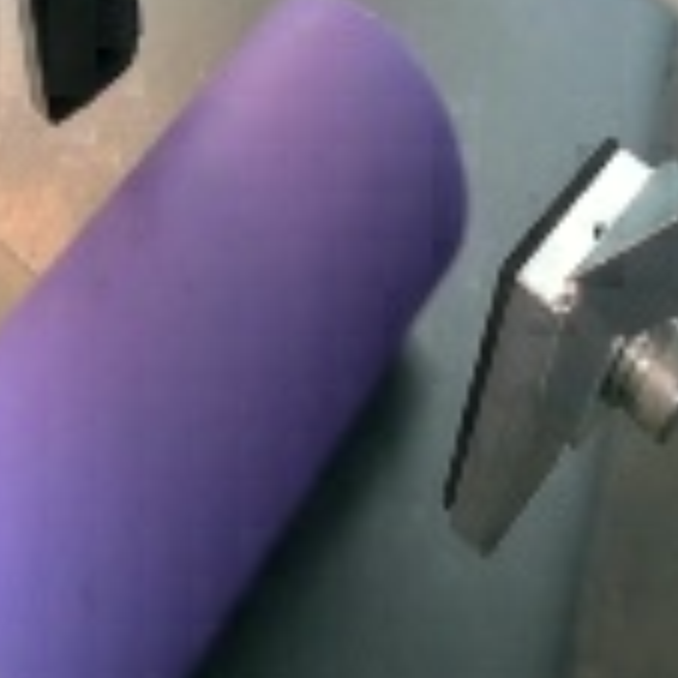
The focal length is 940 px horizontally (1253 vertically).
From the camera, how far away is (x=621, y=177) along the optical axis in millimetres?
116

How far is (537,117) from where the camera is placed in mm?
222

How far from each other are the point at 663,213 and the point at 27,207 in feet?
0.462

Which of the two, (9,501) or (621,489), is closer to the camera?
(9,501)

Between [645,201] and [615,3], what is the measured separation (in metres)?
0.142

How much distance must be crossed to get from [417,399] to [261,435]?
0.186 ft

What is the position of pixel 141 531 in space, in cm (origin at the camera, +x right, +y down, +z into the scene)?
(-2.7, 1.9, 12.3)

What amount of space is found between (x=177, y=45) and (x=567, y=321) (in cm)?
13.9

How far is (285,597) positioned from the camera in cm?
16.6

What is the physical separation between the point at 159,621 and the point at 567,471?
3.48 inches

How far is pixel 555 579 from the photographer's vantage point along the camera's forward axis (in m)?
0.171

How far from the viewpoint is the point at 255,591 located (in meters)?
0.165

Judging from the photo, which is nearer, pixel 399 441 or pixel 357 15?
pixel 357 15

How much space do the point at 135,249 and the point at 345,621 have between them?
0.207ft

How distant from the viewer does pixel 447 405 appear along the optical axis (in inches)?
7.32

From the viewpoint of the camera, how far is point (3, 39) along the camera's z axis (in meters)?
0.223

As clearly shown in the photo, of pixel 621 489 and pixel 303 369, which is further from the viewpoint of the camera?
pixel 621 489

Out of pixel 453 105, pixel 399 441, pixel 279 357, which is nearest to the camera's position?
pixel 279 357

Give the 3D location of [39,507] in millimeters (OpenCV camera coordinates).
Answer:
(-39, 16, 117)

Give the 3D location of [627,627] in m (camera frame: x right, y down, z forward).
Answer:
(0.045, 0.034, 0.151)

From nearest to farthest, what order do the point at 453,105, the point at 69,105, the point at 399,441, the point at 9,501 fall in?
the point at 9,501 < the point at 69,105 < the point at 399,441 < the point at 453,105

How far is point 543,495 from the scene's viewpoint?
179 mm

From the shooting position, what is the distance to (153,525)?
12.4cm
